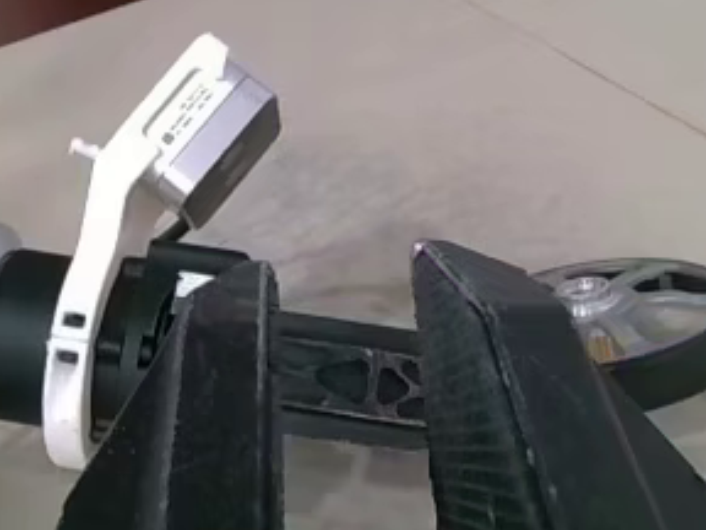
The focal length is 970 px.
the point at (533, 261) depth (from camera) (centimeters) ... 35.5
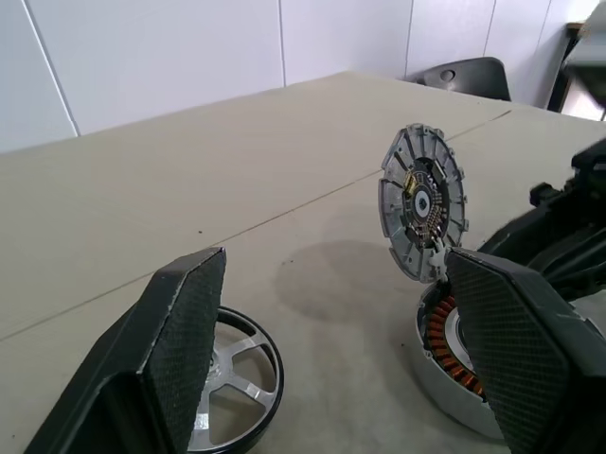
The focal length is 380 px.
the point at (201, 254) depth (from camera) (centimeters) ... 9.6
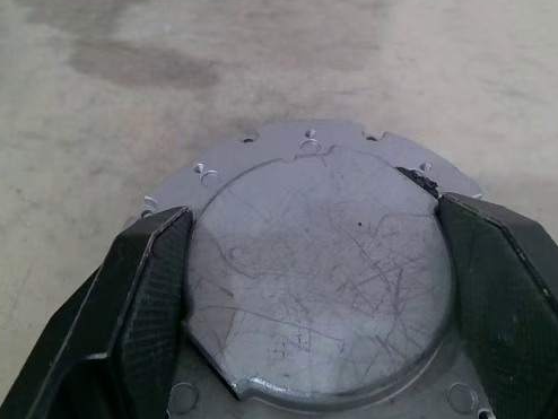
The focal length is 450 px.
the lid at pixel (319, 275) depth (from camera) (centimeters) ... 9.1
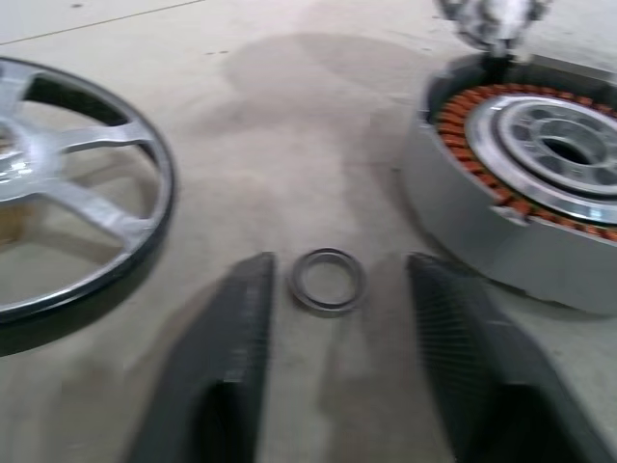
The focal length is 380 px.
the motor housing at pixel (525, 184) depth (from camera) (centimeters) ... 9.9
